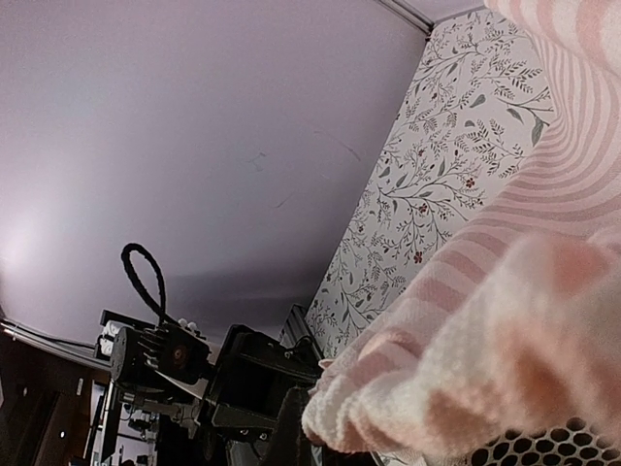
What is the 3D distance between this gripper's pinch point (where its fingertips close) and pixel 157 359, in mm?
152

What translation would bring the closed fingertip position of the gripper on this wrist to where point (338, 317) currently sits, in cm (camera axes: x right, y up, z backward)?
(4.6, -10.4, -49.2)

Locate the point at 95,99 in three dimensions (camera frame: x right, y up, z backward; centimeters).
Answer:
(-41.7, 25.3, -50.9)

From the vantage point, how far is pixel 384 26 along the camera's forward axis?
2.066ft

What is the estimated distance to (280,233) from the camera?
27.98 inches

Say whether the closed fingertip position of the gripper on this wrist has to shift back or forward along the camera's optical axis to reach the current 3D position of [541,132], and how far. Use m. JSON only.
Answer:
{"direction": "forward", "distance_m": 0.214}

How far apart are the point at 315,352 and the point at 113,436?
73.5 centimetres

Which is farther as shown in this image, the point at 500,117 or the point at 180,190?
the point at 180,190

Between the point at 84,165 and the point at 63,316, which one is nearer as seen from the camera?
the point at 84,165

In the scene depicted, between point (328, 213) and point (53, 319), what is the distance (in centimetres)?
70.9

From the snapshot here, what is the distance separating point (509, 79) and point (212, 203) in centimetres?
57.1

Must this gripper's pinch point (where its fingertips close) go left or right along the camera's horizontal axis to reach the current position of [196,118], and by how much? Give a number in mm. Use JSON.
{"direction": "left", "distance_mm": 224}

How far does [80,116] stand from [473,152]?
0.689 m

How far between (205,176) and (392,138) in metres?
0.374

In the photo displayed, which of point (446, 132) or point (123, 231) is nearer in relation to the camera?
point (446, 132)

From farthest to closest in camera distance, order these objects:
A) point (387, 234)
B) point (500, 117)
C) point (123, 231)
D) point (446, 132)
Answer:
point (123, 231)
point (387, 234)
point (446, 132)
point (500, 117)

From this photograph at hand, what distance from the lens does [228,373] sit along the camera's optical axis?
0.243 m

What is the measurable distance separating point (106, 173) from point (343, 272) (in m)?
0.507

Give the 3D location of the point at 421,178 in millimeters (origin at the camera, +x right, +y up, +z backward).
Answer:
(171, 83, -496)

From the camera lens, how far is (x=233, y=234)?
68.1 centimetres

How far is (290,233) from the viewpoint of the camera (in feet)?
2.354

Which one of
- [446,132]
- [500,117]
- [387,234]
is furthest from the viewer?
[387,234]

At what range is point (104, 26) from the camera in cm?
46.6

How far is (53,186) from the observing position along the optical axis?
0.529m

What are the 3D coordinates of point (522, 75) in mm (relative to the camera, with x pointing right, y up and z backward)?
(281, 209, -348)

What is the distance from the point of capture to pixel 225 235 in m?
0.676

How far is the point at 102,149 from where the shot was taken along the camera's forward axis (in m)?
0.545
